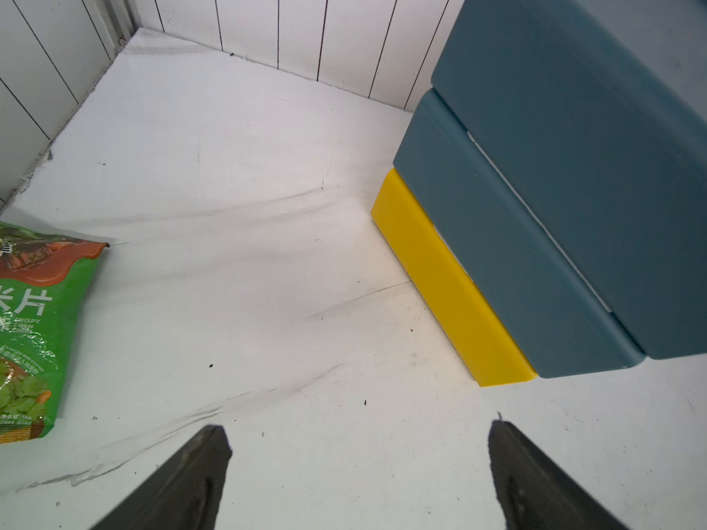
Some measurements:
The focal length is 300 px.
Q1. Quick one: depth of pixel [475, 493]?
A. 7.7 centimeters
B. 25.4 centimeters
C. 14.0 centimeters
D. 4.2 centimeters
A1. B.

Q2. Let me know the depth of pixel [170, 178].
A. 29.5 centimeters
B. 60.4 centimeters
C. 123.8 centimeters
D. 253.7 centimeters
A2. A.

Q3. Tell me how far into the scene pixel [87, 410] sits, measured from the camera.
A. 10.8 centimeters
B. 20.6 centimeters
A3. B.

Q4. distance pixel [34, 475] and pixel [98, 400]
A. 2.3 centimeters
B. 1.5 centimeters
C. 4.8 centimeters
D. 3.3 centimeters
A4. C.

